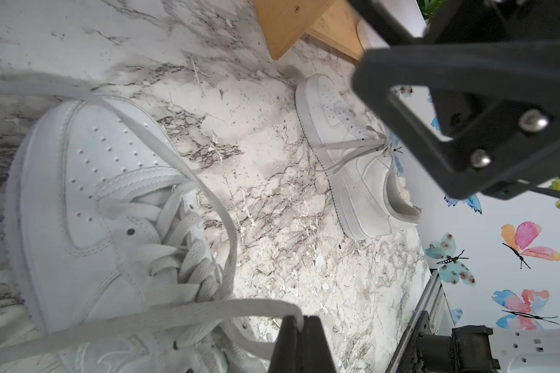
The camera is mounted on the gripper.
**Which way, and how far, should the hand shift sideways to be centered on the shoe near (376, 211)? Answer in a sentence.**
With respect to the gripper tips, the lateral displacement of the shoe near (376, 211) is 12.0 centimeters to the right.

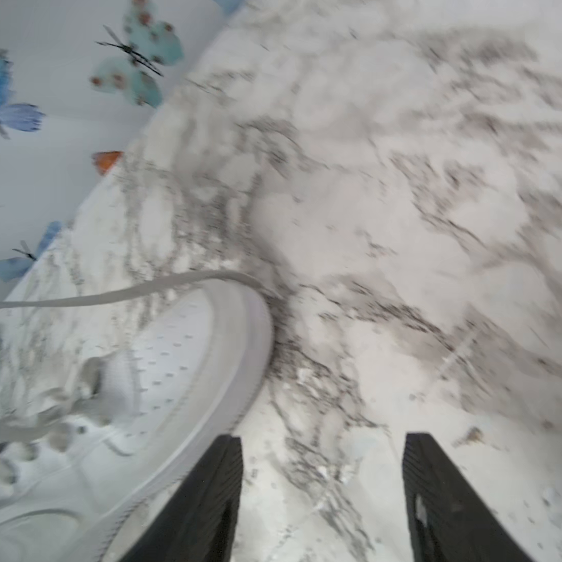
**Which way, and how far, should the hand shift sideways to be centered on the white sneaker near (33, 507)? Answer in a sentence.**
With respect to the gripper tips, the lateral displacement of the white sneaker near (33, 507) is 14.0 centimeters to the left.

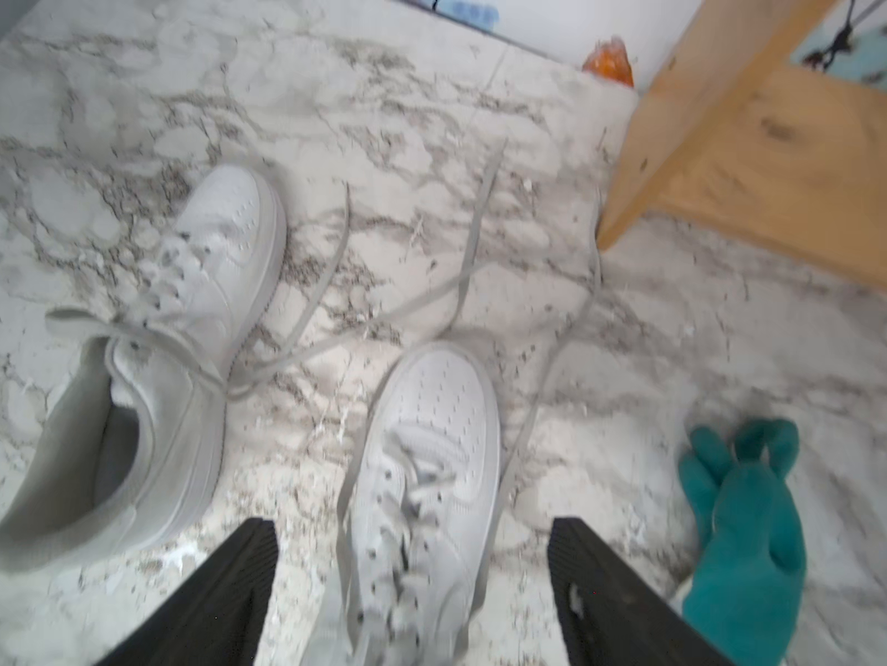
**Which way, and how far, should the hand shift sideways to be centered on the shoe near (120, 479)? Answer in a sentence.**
With respect to the gripper tips, the lateral displacement of the shoe near (120, 479) is 16.8 centimeters to the left.

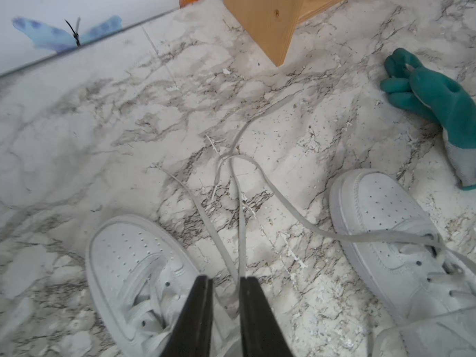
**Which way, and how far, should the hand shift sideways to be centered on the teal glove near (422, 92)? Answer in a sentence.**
With respect to the gripper tips, the lateral displacement of the teal glove near (422, 92) is 26.8 centimeters to the right.

